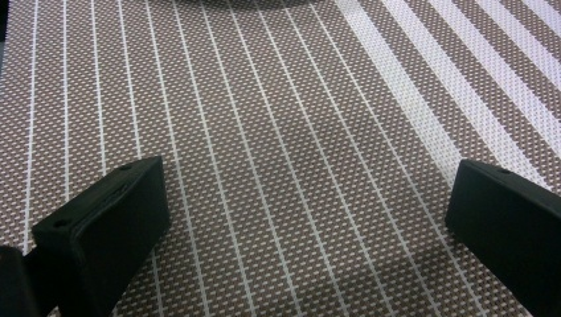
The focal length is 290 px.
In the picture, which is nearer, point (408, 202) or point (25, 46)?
point (408, 202)

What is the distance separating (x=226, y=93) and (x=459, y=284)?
105 mm

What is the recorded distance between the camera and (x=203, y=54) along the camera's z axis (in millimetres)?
126

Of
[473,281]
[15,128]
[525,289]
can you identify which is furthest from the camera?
[15,128]

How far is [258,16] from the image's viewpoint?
0.137 meters

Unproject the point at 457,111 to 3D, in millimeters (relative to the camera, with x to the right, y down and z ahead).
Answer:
(71, -19, 114)

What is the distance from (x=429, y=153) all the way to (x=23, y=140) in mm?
152

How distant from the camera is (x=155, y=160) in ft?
0.266

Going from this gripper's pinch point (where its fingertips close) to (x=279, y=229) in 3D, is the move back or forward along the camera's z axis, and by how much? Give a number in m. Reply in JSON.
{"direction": "back", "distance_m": 0.020}

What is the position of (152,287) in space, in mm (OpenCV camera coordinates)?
(-38, 39, 85)

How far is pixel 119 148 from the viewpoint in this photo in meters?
0.105

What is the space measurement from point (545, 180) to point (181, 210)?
128 mm

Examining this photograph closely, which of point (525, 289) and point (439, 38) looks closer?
point (525, 289)

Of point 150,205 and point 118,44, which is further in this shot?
point 118,44

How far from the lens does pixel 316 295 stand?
0.084 metres

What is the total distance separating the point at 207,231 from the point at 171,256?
0.013m

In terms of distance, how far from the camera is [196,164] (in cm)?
10.3

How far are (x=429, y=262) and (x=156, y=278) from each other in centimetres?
8.4

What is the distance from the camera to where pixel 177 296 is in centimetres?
8.4

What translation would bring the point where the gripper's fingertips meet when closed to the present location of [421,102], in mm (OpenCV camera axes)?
(47, -29, 3)

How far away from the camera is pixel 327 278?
8.7cm

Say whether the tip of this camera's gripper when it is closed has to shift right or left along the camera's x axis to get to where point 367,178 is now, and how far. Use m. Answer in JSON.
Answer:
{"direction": "right", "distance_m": 0.020}

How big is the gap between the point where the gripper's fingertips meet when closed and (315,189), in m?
0.014

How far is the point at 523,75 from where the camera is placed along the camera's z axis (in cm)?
12.3

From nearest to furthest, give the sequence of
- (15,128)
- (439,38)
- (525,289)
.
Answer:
(525,289)
(15,128)
(439,38)

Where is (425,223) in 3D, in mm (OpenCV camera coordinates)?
(48, 22, 94)

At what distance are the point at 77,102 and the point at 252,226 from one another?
88 millimetres
